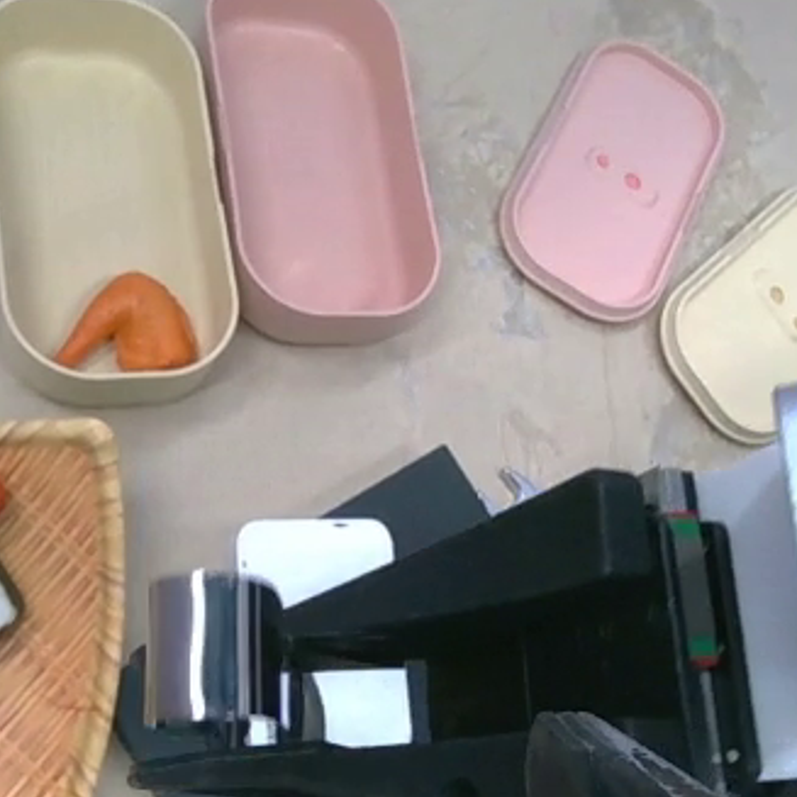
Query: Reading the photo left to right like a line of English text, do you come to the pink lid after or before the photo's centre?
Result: after
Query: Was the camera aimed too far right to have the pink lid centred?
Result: no
